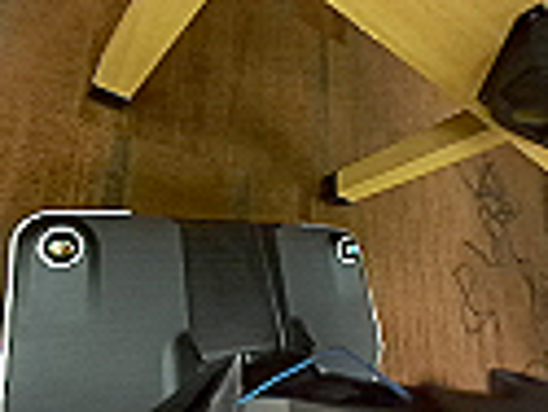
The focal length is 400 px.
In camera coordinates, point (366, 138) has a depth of 1411 mm.
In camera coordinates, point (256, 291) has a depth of 722 mm.
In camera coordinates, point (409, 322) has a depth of 1311 mm.
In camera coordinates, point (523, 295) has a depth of 1782 mm.
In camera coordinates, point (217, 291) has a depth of 683 mm.
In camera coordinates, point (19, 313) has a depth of 507 mm.
